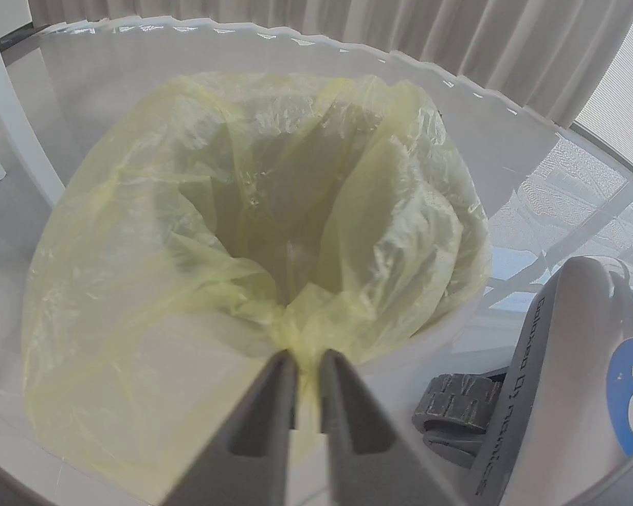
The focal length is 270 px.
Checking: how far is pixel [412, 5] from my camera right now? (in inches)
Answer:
32.7in
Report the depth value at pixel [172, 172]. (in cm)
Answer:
13.0cm
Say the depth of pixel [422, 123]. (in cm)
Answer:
17.1cm
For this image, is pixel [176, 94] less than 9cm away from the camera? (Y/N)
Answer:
N
